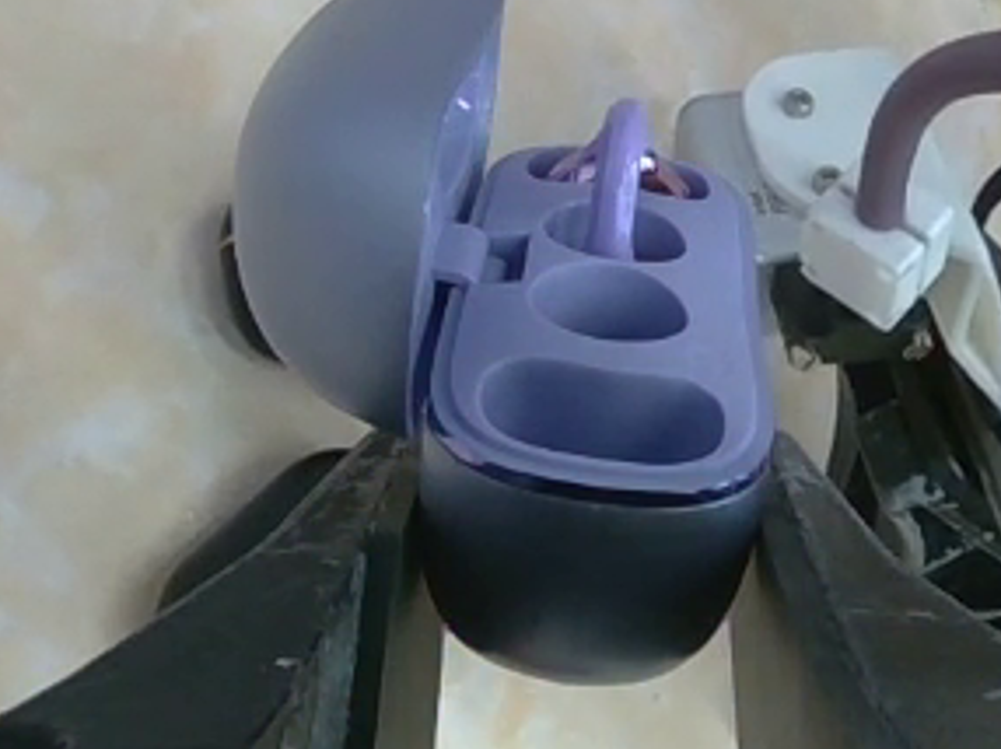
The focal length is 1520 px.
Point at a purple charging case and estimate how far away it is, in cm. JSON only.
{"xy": [561, 362], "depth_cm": 11.5}
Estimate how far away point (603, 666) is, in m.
0.12
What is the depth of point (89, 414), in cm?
31.8
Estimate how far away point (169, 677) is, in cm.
8.5
